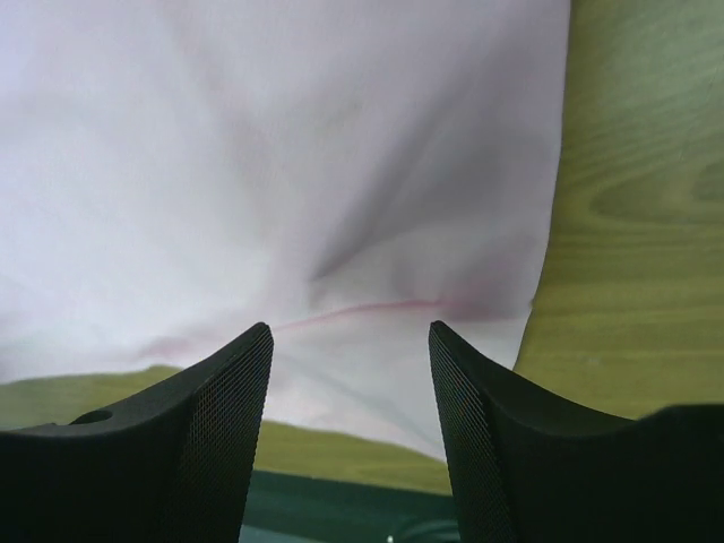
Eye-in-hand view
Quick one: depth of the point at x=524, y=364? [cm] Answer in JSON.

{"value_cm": 17.7}

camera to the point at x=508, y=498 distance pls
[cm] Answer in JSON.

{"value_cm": 7.0}

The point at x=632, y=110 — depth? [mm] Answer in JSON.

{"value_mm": 107}

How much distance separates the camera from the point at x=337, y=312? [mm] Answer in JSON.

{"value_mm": 192}

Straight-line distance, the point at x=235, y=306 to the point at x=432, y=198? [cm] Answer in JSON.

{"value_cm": 11.5}

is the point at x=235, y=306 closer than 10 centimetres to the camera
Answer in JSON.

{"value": false}

